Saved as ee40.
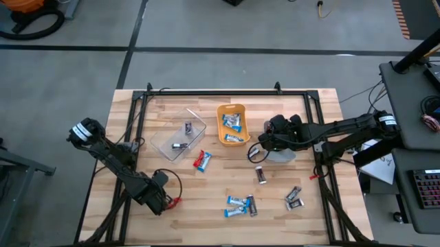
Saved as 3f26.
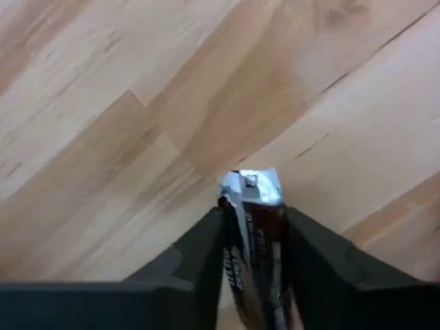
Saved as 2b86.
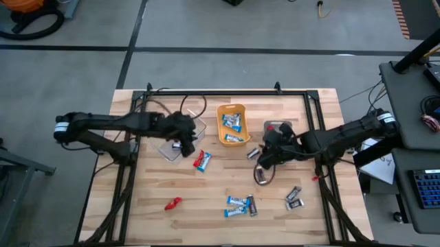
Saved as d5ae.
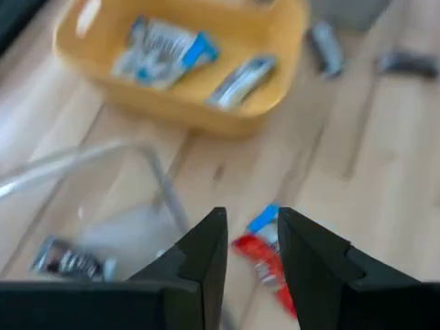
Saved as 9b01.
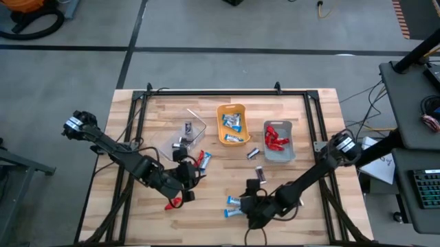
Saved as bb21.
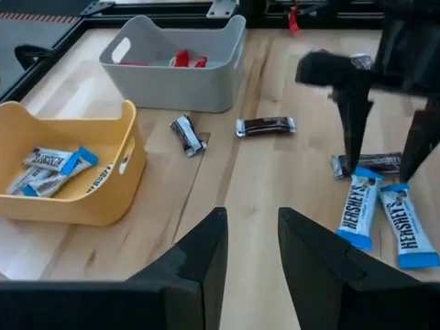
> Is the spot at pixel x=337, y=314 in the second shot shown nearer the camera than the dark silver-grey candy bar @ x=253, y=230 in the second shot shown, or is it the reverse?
The spot at pixel x=337, y=314 in the second shot shown
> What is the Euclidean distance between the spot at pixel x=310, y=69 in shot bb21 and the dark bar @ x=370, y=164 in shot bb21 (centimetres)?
Approximately 15.4 centimeters
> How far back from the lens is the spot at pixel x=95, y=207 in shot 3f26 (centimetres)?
Approximately 11.2 centimeters
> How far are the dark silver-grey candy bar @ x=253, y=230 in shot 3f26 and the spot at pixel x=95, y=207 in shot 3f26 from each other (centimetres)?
Approximately 6.1 centimeters
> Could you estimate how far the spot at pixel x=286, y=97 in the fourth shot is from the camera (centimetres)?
Approximately 32.8 centimeters
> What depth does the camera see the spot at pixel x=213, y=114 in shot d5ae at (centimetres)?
Approximately 25.6 centimeters
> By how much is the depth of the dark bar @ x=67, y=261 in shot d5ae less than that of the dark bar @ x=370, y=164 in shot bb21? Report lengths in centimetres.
8.1 centimeters
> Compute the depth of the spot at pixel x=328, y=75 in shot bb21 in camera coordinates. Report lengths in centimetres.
Approximately 24.6 centimeters
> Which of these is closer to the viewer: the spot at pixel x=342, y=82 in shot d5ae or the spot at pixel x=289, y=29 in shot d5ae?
The spot at pixel x=289, y=29 in shot d5ae
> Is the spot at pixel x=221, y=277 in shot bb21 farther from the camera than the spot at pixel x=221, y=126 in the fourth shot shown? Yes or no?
No
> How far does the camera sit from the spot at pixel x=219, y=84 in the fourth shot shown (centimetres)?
Approximately 32.4 centimeters
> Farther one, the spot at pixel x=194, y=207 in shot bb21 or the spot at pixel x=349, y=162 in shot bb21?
The spot at pixel x=194, y=207 in shot bb21
